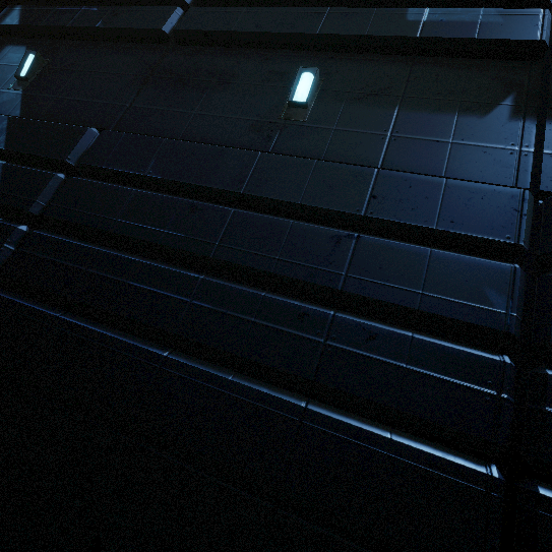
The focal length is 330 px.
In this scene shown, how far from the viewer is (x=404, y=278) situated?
10.7ft

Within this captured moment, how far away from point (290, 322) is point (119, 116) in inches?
188

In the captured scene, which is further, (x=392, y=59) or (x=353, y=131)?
(x=392, y=59)

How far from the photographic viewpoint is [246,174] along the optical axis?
4.23 meters

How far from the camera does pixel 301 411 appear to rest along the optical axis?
2.85 metres

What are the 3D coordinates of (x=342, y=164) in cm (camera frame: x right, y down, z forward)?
(80, -135, 405)

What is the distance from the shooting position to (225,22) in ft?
19.3

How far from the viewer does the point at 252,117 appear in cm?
501

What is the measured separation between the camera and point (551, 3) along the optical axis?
4.80 m

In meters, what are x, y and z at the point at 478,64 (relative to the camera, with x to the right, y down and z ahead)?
(2.83, -2.94, 4.73)

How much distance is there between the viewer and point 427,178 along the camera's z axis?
375 centimetres

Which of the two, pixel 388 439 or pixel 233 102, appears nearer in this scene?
pixel 388 439

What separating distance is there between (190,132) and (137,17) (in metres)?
3.34

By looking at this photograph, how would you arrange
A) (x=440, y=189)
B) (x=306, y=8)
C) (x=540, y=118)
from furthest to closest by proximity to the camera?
(x=306, y=8) → (x=540, y=118) → (x=440, y=189)

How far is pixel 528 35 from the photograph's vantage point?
14.8 ft

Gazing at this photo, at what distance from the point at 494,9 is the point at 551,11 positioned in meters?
1.13

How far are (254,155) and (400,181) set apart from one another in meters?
1.86

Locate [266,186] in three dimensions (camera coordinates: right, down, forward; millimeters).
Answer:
(-114, -1092, 4085)

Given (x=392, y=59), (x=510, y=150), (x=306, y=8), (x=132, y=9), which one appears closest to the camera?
(x=510, y=150)

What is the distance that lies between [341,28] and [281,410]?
5.64 metres

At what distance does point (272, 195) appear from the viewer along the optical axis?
4.01m

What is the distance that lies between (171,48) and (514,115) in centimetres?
574

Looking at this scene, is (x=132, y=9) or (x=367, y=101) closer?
(x=367, y=101)
